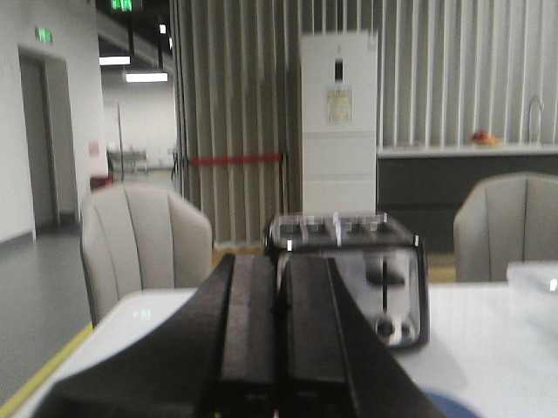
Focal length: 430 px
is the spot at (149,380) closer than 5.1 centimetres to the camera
nope
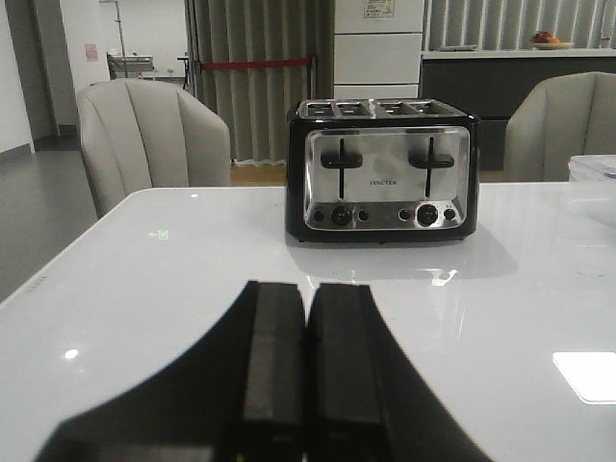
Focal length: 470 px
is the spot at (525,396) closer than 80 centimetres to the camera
yep
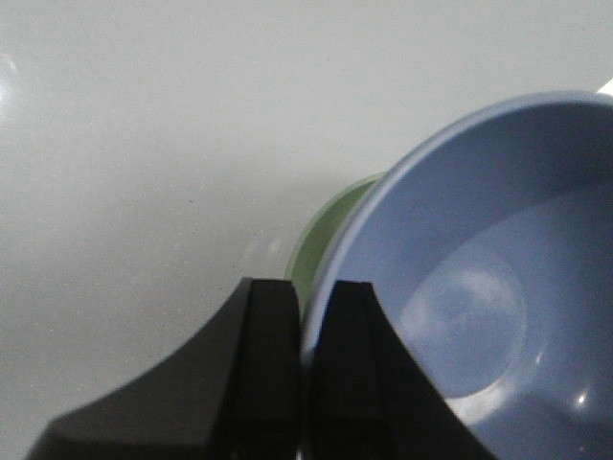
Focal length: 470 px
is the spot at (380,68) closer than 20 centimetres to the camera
nope
